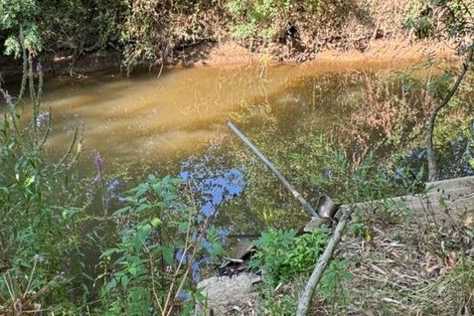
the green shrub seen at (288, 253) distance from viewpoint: 2.85 m
